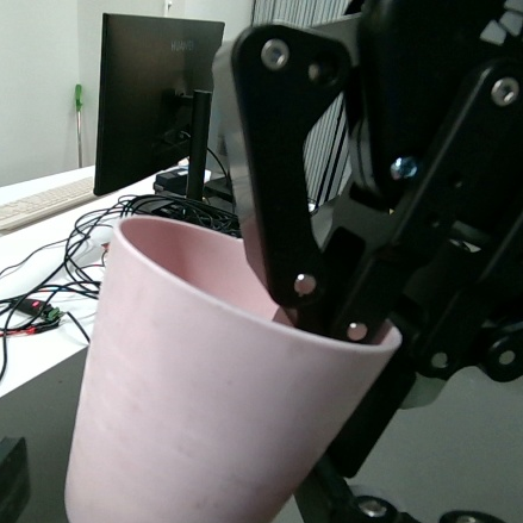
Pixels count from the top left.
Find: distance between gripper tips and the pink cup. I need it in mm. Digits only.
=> 76
